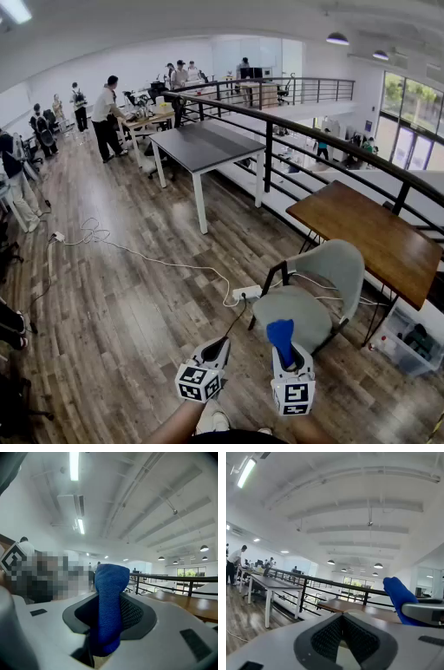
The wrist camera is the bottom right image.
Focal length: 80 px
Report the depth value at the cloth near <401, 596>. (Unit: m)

0.127 m.

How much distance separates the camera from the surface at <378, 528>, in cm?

346.1 cm.

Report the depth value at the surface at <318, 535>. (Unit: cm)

501.8 cm.

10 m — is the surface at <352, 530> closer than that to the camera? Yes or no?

Yes.

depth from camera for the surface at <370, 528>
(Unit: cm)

359.3 cm.

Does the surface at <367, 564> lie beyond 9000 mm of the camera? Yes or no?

No.

